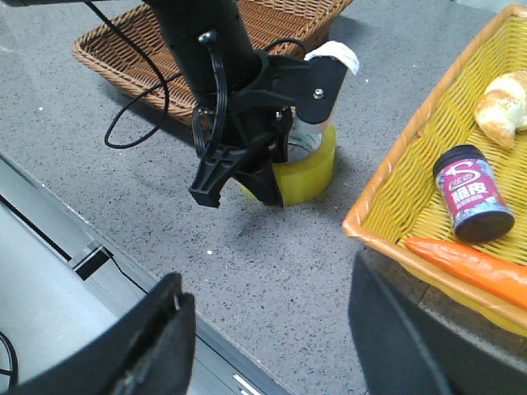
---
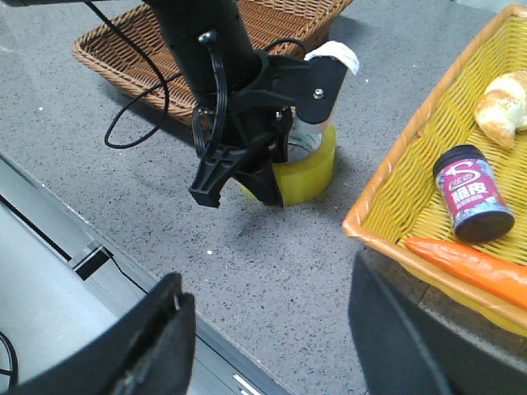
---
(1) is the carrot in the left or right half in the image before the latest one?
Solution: Right
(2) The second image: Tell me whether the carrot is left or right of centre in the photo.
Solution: Right
